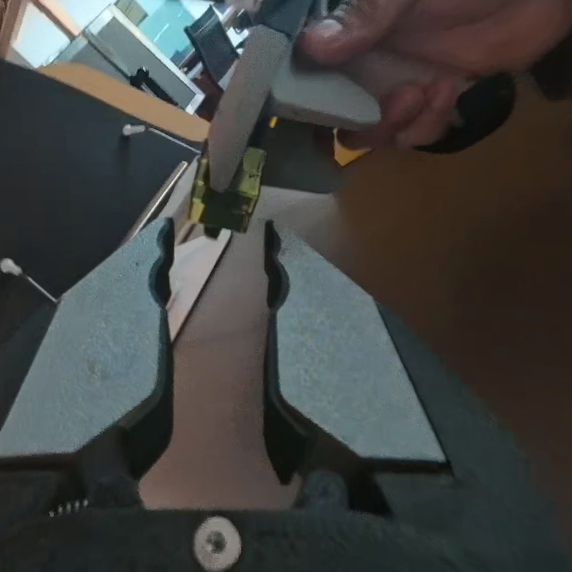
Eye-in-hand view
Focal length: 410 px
**Question:** Does the spot at x=559, y=30 lie farther from the camera than the spot at x=133, y=326? Reply YES or NO.
**Answer:** YES

**Question:** distance from camera to the spot at x=326, y=255?
**Answer:** Roughly 31.7 centimetres

**Question:** Distance from the spot at x=133, y=326 to the spot at x=561, y=162?
**Answer:** Roughly 23.8 centimetres

**Question:** From where this photo was taken, how far away is the spot at x=24, y=419?
**Answer:** Roughly 6.4 centimetres

